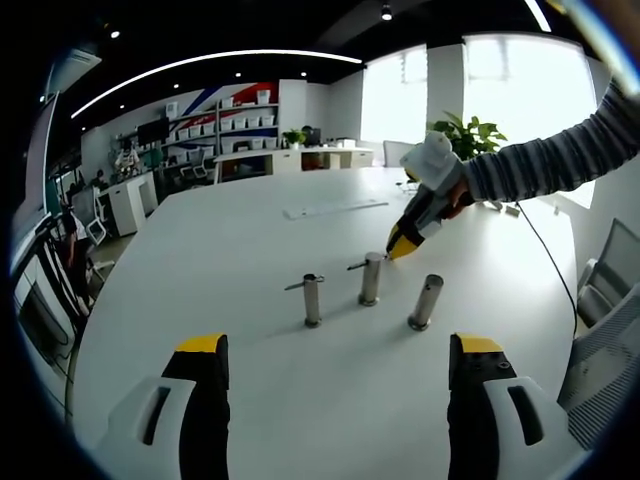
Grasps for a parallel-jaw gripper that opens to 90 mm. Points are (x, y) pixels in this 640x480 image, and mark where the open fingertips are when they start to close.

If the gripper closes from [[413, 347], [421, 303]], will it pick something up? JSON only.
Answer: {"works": false, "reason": "finger_hits_object"}

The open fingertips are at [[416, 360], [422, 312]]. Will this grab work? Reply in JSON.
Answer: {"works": false, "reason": "misses"}

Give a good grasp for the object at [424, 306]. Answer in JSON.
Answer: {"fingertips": [[408, 298], [444, 306]]}

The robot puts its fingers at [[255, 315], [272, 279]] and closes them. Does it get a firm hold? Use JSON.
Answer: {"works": false, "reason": "misses"}

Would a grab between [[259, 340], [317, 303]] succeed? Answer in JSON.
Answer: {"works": false, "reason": "finger_hits_object"}

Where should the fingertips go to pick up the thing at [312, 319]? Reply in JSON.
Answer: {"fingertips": [[269, 308], [340, 295]]}

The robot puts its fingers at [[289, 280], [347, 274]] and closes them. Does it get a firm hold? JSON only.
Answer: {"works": false, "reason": "misses"}

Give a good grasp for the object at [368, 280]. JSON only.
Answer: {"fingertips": [[332, 280], [386, 273]]}

